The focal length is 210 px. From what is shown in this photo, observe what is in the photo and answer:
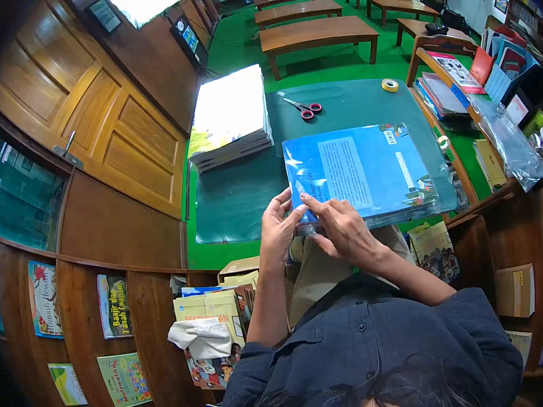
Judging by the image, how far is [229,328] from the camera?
0.47 meters

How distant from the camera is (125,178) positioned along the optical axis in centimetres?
92.5

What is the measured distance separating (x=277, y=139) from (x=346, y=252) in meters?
0.31

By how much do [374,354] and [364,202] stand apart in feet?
0.90

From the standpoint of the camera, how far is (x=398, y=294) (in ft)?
0.94

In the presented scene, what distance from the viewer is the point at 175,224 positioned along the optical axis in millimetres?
1247

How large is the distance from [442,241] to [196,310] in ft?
3.38

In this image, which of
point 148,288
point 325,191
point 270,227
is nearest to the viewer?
point 270,227

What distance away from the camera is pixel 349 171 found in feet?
1.31

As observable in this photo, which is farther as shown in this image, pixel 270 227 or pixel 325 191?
pixel 325 191

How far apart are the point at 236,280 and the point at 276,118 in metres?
0.58

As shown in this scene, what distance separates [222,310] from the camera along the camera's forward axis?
1.626ft

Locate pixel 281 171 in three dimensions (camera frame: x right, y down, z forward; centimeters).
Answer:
(2.1, -6.9, 45.5)

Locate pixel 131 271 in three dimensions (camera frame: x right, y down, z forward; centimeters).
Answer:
(-50.1, 23.6, 58.8)

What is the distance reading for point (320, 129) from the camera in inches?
18.38

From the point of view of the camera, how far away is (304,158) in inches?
16.84

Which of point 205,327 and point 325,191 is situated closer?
point 325,191

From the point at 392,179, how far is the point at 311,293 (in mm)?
345

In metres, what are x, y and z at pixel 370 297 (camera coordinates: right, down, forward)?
(0.169, 0.163, 0.306)

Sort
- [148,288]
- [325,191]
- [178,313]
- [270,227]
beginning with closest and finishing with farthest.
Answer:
[270,227] < [325,191] < [178,313] < [148,288]

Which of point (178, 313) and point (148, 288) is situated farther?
point (148, 288)

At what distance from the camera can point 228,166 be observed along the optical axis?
0.49m

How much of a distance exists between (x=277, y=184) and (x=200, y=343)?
19.46 inches
